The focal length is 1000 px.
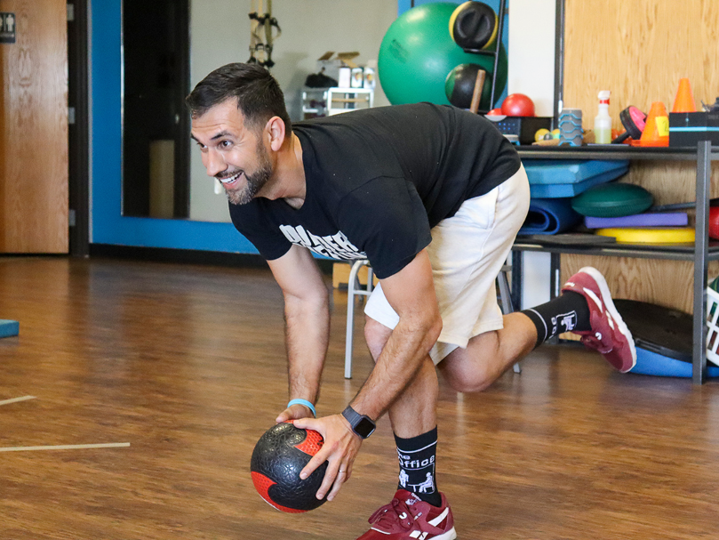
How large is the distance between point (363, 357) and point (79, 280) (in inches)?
117

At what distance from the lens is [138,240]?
7.87m

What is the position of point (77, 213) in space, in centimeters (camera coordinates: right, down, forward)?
(-223, -44, 801)

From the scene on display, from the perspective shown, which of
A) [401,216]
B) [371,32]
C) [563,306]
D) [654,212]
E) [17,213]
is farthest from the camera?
[17,213]

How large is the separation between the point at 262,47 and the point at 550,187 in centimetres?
355

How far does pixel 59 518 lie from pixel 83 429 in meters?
0.76

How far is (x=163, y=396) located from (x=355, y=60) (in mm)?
3799

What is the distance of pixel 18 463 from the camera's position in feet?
8.49

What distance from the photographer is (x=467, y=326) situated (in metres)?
2.25

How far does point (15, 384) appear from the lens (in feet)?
11.5

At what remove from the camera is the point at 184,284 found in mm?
6308

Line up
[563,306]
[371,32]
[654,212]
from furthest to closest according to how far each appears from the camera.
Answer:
1. [371,32]
2. [654,212]
3. [563,306]

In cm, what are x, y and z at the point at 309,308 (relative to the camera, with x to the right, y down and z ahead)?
(-11, 8, 217)

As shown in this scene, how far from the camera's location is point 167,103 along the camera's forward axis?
7.61 meters

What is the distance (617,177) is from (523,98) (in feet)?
1.72

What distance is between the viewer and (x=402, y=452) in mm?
2069

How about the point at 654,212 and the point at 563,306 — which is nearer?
the point at 563,306

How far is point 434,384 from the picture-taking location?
208cm

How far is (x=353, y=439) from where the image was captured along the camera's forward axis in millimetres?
1788

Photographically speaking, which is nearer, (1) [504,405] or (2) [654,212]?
(1) [504,405]

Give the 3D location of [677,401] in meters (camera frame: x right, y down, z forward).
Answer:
(1.06, 0.44, 3.33)

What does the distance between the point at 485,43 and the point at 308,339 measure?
232cm

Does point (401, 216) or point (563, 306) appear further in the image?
point (563, 306)
